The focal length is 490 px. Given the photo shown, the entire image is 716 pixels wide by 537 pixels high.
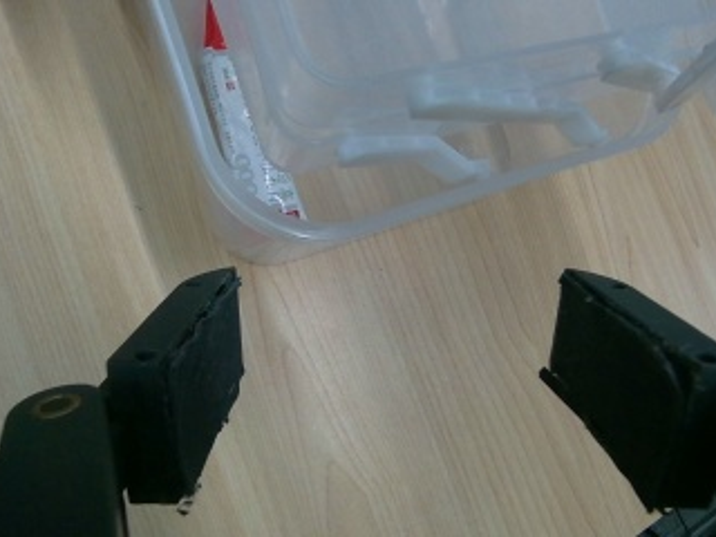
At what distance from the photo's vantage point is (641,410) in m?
0.076

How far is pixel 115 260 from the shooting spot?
0.207 meters

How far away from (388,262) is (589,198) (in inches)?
5.76

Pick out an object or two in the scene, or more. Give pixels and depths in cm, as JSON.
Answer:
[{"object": "small tube", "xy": [242, 124], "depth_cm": 21.5}]

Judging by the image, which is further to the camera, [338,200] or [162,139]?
[338,200]

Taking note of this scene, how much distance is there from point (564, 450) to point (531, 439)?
24 mm

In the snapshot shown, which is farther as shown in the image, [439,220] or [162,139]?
[439,220]

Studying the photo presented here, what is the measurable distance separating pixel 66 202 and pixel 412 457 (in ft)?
0.653

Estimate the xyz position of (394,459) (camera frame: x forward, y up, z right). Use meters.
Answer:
(0.240, -0.095, 0.018)

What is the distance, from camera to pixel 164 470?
71mm

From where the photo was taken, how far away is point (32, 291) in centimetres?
19.4

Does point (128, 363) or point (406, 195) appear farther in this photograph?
point (406, 195)

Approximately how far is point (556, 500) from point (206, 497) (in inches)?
7.42

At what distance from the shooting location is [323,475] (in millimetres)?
227

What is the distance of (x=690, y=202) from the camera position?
336 millimetres

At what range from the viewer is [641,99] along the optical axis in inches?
12.84

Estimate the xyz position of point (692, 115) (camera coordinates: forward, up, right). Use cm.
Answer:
(34.8, 11.0, 24.0)

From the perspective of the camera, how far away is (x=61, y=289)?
198mm
